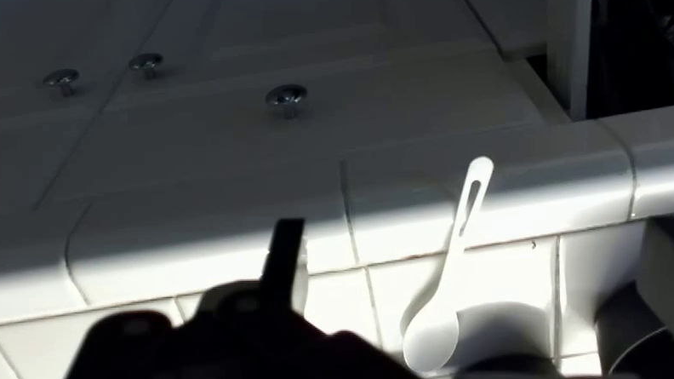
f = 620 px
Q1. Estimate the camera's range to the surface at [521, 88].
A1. Roughly 0.434m

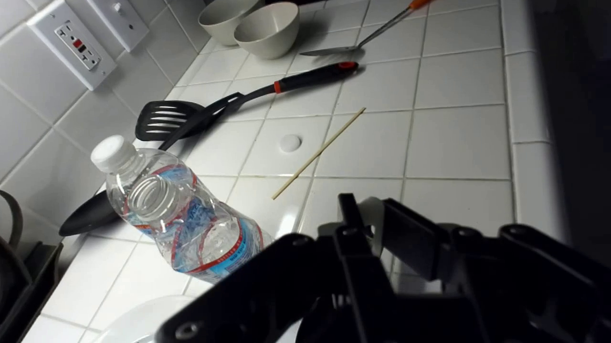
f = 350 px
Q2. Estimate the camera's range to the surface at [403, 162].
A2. Roughly 0.404m

